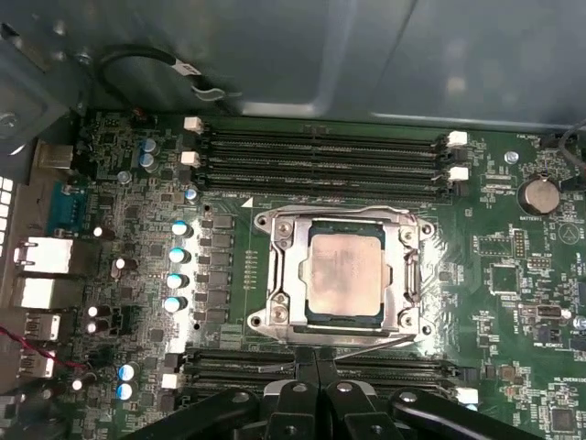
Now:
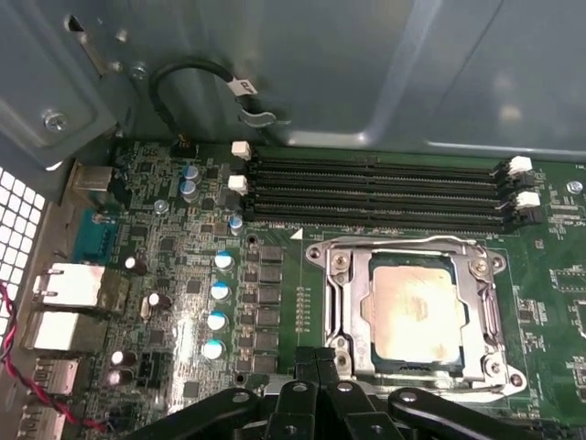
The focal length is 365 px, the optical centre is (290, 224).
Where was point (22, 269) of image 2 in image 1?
[1, 244]
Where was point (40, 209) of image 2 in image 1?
[10, 191]
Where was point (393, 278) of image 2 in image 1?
[329, 244]
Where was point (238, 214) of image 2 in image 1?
[193, 186]
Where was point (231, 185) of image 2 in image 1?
[183, 161]
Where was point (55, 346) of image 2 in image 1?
[38, 305]
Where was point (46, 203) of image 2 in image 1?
[14, 185]
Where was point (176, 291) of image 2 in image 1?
[141, 254]
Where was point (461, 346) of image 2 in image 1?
[382, 303]
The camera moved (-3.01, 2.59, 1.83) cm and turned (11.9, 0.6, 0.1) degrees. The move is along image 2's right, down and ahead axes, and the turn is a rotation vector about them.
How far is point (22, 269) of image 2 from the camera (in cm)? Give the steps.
Match in image 1: (1, 244)
Lens distortion: small
Corrected for the turn = (1, 244) rotated by (-11.9, -0.6, -0.1) degrees = (-15, 323)
Disparity in y = 323 - 269 = 54 px
Pixels from centre = 323 - 224 = 99 px
Depth = (focal length * move down - pixels from centre * move ahead) / disparity = (365 * 2.59 - 99 * 1.83) / 54 = (945.35 - 181.17) / 54 = 764.18 / 54 = 14.2 cm
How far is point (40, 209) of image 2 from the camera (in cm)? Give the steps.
Match in image 1: (10, 191)
Lens distortion: small
Corrected for the turn = (10, 191) rotated by (-11.9, -0.6, -0.1) degrees = (3, 268)
Disparity in y = 268 - 209 = 59 px
Pixels from centre = 268 - 224 = 44 px
Depth = (focal length * move down - pixels from centre * move ahead) / disparity = (365 * 2.59 - 44 * 1.83) / 59 = (945.35 - 80.52) / 59 = 864.83 / 59 = 14.7 cm
